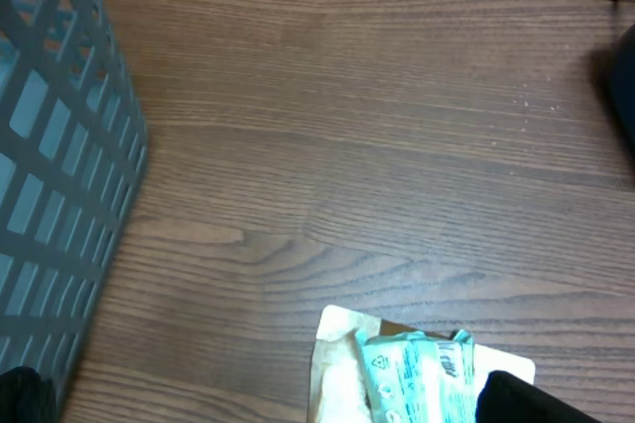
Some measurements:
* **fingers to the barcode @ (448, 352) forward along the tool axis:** 15.8 cm.
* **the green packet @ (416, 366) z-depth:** 28.5 cm.
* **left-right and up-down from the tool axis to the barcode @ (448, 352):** Right 13.2 cm, then down 12.3 cm.
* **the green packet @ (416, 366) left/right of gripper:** Right.
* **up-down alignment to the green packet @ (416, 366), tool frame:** Down 12.7 cm.
